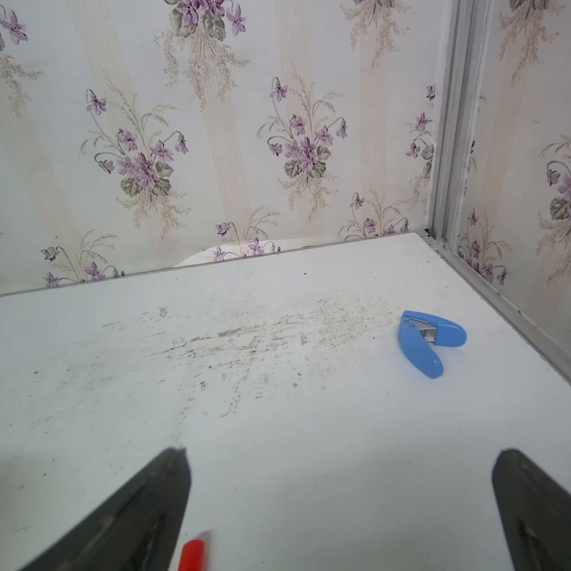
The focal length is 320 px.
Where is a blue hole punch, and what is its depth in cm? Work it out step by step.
Position in the image: (422, 328)
Edges: (410, 361), (441, 317)
Apparent size = √((441 - 410)² + (361 - 317)²) = 54 px
Physical size ≈ 4.9 cm
Depth = focal length · physical size / apparent size = 320 · 4.9 / 54 = 29.0 cm
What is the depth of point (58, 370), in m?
0.307
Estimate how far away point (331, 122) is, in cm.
45.8
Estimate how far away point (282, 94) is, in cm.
43.1
